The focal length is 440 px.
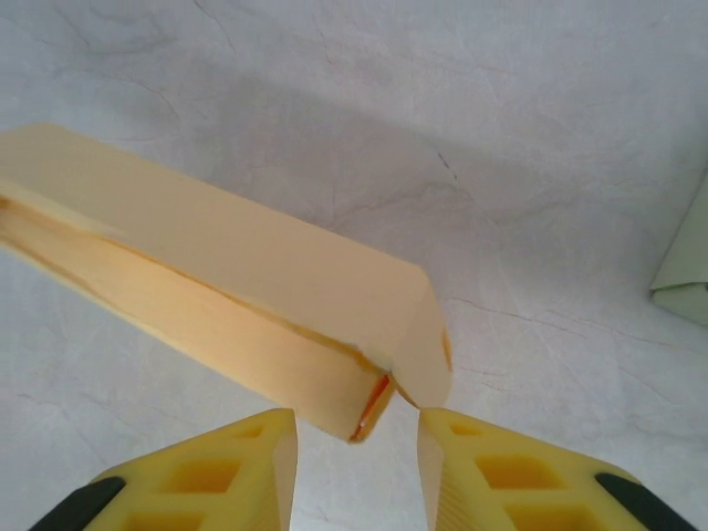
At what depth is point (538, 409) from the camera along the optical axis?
0.676 feet

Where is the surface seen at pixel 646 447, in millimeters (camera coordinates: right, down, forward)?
(136, 82, 196)

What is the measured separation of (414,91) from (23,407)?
290 millimetres

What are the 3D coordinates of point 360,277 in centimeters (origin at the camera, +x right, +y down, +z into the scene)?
(0.3, 0.3, 11.7)

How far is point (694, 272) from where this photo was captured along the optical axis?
0.567 ft

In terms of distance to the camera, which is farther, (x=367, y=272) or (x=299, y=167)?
(x=299, y=167)

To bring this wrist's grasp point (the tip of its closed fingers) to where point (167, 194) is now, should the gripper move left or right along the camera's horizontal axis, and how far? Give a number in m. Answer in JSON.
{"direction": "left", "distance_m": 0.058}

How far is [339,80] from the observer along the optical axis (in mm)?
251

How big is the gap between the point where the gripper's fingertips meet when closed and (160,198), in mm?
91

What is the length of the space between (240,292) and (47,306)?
21.6 centimetres

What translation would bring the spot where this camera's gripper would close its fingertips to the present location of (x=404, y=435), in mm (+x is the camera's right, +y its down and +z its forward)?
(26, 48, 122)

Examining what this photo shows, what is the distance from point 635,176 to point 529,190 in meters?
0.051

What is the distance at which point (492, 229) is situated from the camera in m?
0.223

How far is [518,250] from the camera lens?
0.719 feet

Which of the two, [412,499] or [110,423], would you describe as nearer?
[412,499]

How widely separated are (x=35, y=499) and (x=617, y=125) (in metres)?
0.374

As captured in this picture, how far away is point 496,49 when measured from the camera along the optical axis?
0.779 feet

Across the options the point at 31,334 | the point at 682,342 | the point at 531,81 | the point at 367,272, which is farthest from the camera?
the point at 31,334

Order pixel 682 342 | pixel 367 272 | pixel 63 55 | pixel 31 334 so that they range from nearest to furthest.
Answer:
1. pixel 367 272
2. pixel 682 342
3. pixel 31 334
4. pixel 63 55

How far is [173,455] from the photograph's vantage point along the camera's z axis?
7.1 centimetres

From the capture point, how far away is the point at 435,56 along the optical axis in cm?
24.3

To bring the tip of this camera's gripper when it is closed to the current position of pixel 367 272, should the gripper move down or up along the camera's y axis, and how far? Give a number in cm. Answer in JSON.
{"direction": "up", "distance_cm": 3.4}

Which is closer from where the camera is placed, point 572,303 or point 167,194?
point 167,194

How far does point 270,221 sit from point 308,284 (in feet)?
0.089

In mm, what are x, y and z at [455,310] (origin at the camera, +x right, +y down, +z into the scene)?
(54, 22, 220)

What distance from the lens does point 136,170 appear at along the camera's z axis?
0.141 metres

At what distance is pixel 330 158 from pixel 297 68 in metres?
0.062
